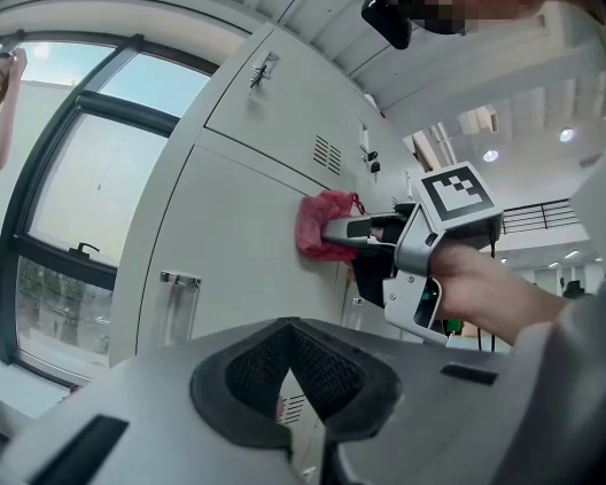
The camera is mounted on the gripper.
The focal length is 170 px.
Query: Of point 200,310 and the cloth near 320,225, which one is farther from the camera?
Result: the cloth near 320,225
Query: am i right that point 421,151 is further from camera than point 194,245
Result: yes
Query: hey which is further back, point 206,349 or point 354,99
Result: point 354,99
